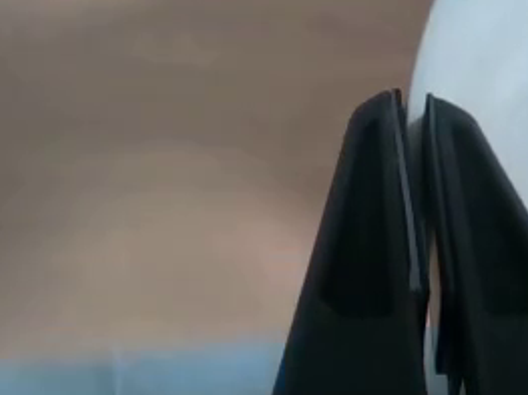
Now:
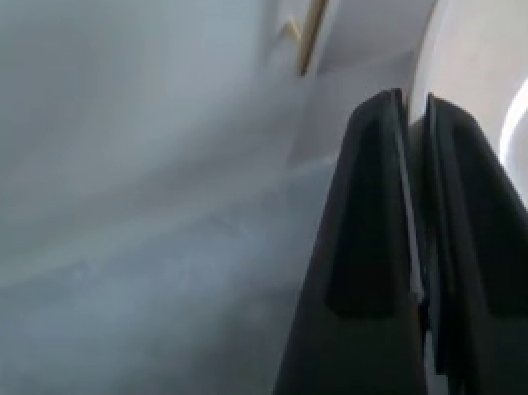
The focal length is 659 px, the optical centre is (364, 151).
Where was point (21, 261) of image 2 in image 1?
hidden
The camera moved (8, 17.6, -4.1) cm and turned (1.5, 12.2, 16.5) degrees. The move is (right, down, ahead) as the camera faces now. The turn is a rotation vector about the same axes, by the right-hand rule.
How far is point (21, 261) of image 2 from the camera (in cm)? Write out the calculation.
Same point in image 1: hidden, so can't triangulate
Depth by eye ≈ 76.7 cm
